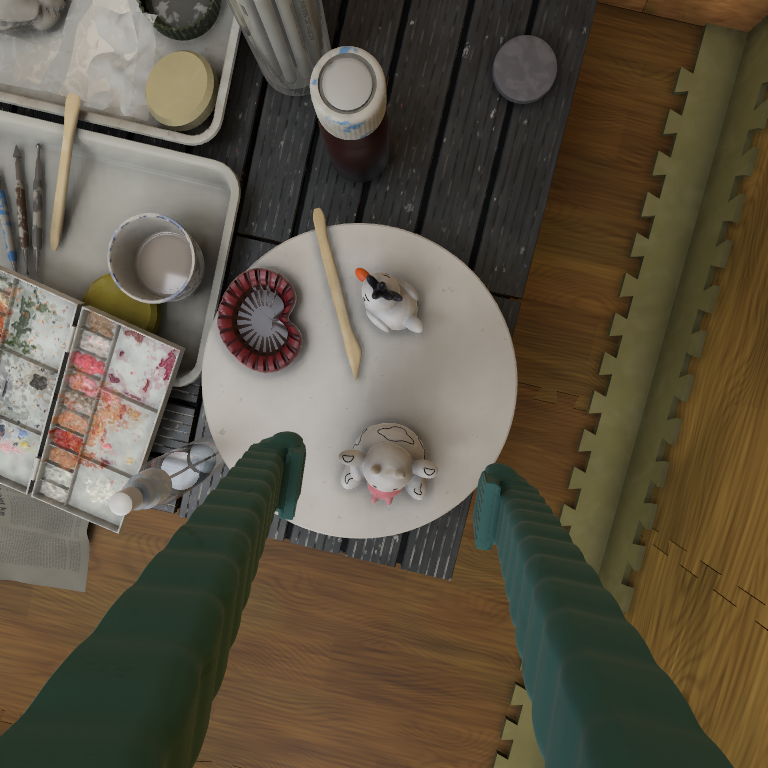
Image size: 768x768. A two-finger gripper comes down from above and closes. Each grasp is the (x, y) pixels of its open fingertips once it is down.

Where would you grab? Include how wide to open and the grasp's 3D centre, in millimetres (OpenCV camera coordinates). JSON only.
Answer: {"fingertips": [[209, 329], [311, 314]], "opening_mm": 86, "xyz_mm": [-103, -52, 393]}

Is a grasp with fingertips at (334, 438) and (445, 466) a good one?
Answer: Yes

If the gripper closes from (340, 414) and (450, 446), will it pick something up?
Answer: No

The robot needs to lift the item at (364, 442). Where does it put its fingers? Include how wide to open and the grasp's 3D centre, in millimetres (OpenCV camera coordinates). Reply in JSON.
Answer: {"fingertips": [[329, 455], [448, 462]], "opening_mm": 90, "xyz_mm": [4, 57, 358]}

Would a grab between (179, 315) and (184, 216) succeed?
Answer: Yes

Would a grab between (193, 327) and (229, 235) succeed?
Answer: No

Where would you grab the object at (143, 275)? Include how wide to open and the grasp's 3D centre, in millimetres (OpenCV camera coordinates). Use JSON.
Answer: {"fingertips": [[161, 312], [191, 222]], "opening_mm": 90, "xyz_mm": [-197, -110, 448]}

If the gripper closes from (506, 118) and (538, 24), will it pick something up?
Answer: Yes

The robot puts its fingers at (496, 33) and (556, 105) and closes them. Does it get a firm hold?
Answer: Yes

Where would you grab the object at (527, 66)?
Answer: [[483, 53], [562, 90]]

